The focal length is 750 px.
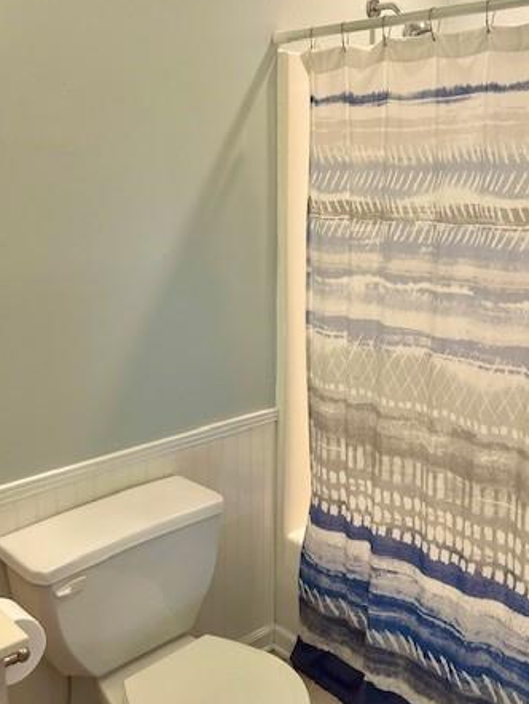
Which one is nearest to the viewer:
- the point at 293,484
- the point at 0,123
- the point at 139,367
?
the point at 0,123

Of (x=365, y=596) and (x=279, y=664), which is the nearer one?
(x=279, y=664)

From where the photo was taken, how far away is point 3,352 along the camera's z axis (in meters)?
1.67

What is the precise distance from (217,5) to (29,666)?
1.54m

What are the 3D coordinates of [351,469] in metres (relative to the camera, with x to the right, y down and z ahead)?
(0.24, 0.32, 2.07)

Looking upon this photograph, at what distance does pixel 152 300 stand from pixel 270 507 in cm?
79

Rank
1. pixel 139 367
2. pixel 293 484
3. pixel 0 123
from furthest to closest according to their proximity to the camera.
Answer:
pixel 293 484 → pixel 139 367 → pixel 0 123

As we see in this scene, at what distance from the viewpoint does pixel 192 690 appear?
1.67m

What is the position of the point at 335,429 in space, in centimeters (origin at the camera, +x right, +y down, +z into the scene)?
(20, 22, 209)

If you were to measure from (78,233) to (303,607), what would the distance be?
1304 mm

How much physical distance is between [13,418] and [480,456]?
3.54ft

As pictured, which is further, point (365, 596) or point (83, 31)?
point (365, 596)

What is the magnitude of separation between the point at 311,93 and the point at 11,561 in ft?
4.47

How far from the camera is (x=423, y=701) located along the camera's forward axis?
2025 mm

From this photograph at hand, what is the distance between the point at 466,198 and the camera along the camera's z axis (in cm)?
169

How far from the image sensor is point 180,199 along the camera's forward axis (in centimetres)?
192

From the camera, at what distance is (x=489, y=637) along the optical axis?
1.84 meters

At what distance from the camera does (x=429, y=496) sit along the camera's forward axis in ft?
6.22

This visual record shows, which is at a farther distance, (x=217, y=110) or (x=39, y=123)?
(x=217, y=110)

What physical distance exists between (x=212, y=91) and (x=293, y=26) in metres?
0.33

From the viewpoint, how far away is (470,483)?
1808mm

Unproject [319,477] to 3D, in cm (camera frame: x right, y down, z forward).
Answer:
(16, 36, 216)

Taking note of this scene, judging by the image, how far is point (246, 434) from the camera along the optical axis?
218 centimetres
